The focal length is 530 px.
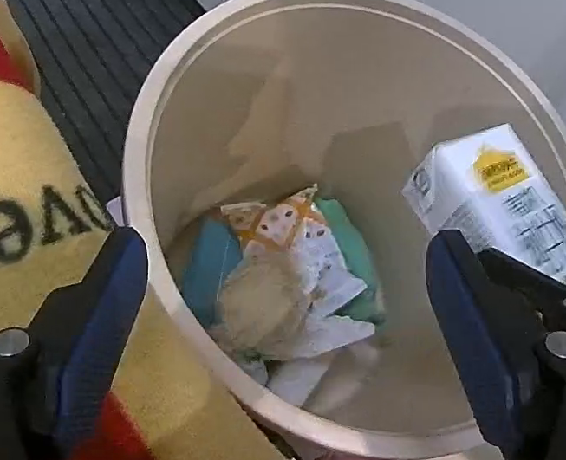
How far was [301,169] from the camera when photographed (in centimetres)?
45.1

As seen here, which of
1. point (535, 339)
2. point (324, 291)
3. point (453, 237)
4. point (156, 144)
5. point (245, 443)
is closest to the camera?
point (535, 339)

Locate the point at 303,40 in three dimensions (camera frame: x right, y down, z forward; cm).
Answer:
(1.3, -11.9, 32.0)

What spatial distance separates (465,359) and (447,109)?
11.41 inches

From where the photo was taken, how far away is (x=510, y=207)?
7.51 inches

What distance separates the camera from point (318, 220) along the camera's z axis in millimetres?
452

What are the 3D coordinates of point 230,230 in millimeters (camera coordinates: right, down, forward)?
(-43, 0, 441)

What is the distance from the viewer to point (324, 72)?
35.1 cm

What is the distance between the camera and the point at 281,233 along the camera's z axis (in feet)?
1.42

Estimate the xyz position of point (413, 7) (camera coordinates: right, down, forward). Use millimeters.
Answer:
(83, -137, 307)

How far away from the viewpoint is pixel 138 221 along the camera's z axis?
207 millimetres

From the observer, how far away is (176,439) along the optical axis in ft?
0.40

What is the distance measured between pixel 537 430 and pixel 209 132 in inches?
11.68

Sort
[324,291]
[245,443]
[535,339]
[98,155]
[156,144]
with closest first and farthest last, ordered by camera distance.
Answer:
[535,339] → [245,443] → [156,144] → [324,291] → [98,155]

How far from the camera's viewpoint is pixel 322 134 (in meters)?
0.41

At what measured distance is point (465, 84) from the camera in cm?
33.2

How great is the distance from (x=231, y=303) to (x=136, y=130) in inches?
8.07

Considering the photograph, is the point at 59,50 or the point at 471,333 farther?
the point at 59,50

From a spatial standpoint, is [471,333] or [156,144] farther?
[156,144]

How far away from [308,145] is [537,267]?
26.6 cm

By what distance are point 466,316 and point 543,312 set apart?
0.08 m

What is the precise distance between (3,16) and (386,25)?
0.25m

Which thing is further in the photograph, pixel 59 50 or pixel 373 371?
pixel 59 50
